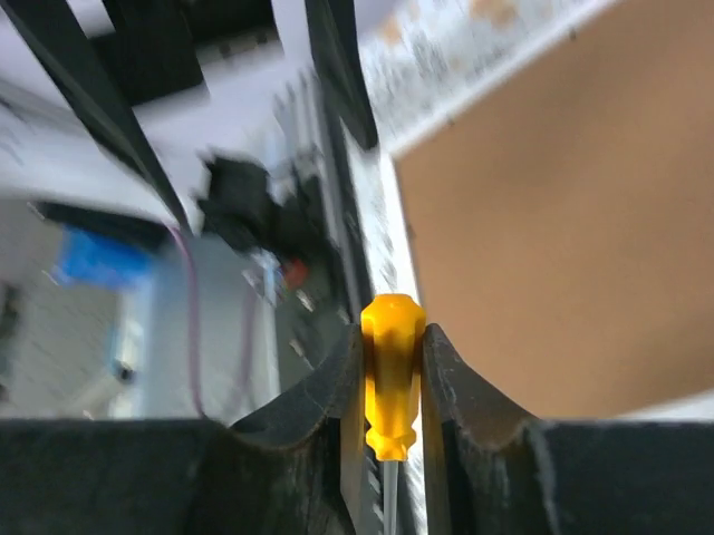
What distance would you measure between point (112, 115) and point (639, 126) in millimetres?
327

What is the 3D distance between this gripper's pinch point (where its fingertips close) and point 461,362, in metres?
0.046

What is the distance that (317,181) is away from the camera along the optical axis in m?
0.643

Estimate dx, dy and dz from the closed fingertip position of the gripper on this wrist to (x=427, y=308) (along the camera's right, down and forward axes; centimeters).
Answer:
(5.0, 1.6, 26.8)

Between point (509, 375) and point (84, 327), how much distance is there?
2206 mm

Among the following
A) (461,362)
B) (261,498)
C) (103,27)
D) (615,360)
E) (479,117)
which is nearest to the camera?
(261,498)

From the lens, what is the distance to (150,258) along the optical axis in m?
0.957

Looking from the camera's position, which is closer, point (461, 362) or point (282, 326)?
point (461, 362)

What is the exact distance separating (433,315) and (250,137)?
55.3cm

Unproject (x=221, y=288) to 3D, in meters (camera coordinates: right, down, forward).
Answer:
(-0.201, 0.031, 0.741)

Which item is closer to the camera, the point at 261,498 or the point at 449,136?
the point at 261,498

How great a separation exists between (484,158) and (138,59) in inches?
11.32

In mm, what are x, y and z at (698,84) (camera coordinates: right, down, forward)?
(232, -125, 307)

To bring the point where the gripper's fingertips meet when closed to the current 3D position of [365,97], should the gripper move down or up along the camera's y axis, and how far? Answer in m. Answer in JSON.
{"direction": "up", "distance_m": 0.100}

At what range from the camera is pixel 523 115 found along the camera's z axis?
0.405 meters

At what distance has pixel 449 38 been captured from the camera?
1.790 feet

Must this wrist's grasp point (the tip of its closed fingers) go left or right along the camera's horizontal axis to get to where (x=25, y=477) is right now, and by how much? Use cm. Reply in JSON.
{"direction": "left", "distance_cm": 3.3}

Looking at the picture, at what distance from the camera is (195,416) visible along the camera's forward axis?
676 millimetres

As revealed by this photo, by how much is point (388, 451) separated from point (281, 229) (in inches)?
16.71

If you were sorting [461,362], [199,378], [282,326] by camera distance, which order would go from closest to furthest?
1. [461,362]
2. [282,326]
3. [199,378]

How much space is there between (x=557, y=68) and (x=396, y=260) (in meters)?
0.226

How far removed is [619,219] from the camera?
317 millimetres

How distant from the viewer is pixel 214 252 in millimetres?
796

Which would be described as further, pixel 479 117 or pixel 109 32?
pixel 479 117

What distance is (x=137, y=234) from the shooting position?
0.907m

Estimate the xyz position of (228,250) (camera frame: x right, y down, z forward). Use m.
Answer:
(-0.197, -0.026, 0.763)

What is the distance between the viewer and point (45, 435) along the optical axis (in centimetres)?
3.5
